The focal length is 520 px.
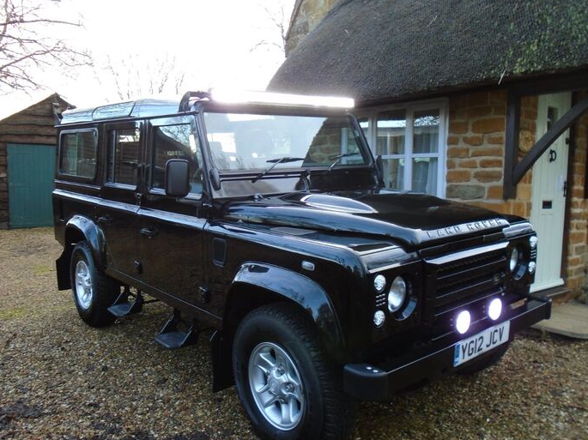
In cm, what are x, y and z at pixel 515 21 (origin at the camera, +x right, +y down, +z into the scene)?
(218, -195, 516)

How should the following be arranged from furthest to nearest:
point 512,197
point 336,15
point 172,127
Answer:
point 336,15, point 512,197, point 172,127

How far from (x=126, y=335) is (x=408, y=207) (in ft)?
10.5

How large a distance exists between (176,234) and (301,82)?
14.0 feet

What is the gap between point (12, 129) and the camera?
1310 centimetres

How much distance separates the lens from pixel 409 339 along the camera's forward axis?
2771 mm

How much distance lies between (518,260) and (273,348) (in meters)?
1.75

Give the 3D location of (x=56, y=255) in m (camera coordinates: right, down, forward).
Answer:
(-4.58, 0.68, 9.94)

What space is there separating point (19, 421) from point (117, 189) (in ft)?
6.58

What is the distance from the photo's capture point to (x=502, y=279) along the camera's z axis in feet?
10.6

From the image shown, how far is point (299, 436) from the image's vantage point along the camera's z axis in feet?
8.97

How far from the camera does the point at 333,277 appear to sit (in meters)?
2.54

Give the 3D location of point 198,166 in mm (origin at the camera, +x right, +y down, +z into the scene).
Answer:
(-652, -363, 3548)

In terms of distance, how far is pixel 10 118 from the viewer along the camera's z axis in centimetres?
1304

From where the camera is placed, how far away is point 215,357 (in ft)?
10.8

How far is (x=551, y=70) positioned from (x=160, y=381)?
4.24 metres

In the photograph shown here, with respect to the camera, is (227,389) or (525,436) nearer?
(525,436)

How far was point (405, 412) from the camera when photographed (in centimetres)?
348

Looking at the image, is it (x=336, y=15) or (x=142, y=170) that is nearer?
(x=142, y=170)

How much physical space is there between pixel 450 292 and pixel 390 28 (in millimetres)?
4827

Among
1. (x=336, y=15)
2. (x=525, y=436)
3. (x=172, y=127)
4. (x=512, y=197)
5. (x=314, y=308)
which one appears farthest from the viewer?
(x=336, y=15)

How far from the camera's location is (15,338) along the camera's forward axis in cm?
509

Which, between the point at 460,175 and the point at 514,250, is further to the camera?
the point at 460,175
